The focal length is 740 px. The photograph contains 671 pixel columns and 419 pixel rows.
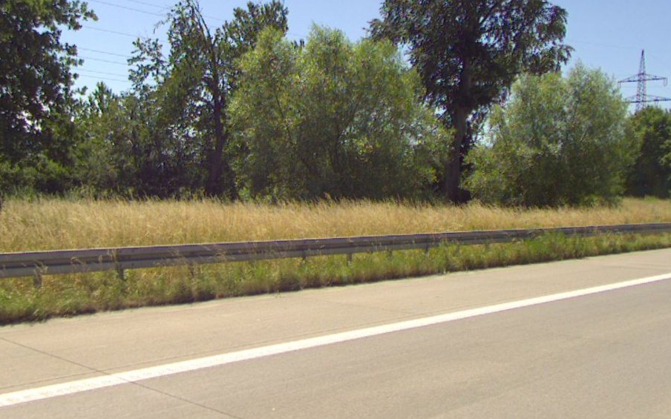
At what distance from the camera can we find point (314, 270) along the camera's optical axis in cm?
1264

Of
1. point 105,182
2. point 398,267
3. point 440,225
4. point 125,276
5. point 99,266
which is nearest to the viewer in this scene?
point 99,266

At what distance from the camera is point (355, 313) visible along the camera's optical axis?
952 centimetres

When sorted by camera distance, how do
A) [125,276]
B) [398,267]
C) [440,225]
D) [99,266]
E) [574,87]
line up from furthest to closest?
1. [574,87]
2. [440,225]
3. [398,267]
4. [125,276]
5. [99,266]

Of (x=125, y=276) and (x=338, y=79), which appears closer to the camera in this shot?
(x=125, y=276)

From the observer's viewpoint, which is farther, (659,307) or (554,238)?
(554,238)

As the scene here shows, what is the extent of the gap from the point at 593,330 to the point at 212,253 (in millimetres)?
5333

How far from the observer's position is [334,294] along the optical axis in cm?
1122

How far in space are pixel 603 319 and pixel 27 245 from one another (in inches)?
311

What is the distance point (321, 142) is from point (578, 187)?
1484 centimetres

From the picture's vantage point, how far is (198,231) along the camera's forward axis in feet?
40.3

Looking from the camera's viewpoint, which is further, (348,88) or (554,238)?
(348,88)

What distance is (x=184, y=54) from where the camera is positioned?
142 feet

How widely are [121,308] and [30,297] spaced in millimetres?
1231

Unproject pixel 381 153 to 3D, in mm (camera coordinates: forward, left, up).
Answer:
(33036, -1876, 2354)

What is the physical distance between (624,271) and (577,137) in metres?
27.7

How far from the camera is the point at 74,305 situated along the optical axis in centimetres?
893

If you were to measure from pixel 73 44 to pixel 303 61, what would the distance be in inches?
706

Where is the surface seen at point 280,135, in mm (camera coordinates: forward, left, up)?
(34431, 2568, 3333)

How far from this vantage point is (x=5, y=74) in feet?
54.7

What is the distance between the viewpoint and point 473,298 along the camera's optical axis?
11.2 meters

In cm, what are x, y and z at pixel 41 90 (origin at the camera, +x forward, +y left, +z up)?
(1710, 715, 280)

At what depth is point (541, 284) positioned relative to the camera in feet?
43.8
